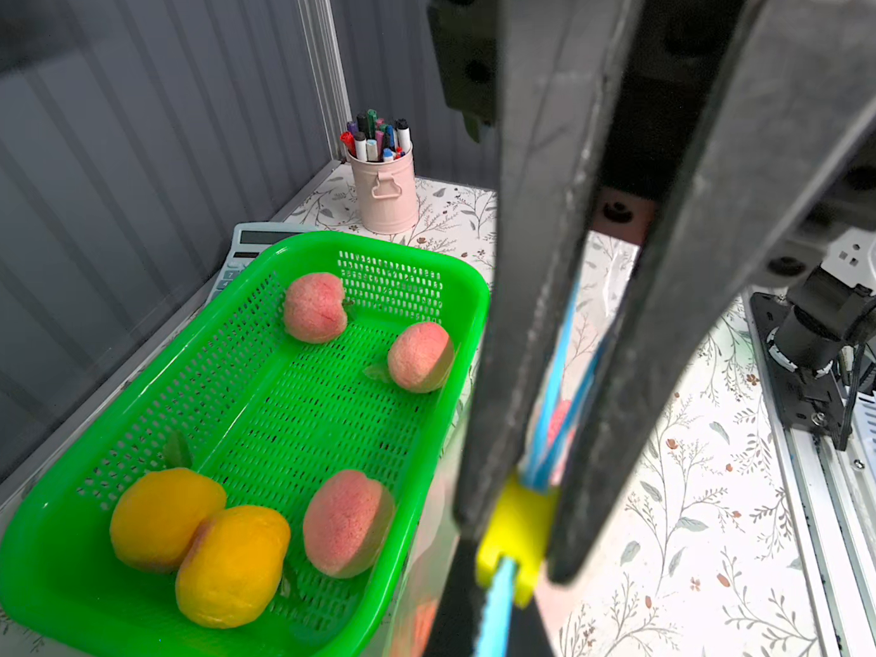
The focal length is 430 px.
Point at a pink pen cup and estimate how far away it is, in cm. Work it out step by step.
Position in the image: (384, 181)
Edges: (357, 195), (415, 189)
Apparent span = sqrt((415 - 357)^2 + (195 - 189)^2) = 58 px
Actual span ≈ 8.5 cm
Depth = focal length * actual span / apparent span = 430 * 8.5 / 58 = 63.0 cm
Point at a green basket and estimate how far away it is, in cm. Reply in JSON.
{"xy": [278, 409], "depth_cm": 45.3}
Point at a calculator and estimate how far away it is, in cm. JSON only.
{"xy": [248, 240], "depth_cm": 59.2}
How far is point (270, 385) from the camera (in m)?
0.470
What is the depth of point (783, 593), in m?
0.362
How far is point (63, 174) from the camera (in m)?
0.411
